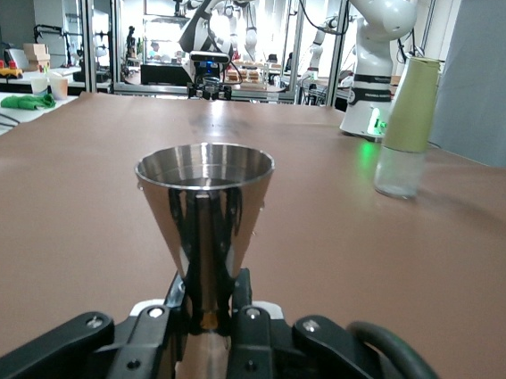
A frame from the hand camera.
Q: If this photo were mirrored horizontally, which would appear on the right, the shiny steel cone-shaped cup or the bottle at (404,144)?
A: the shiny steel cone-shaped cup
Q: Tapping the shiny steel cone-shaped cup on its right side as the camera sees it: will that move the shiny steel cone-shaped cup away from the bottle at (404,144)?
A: yes
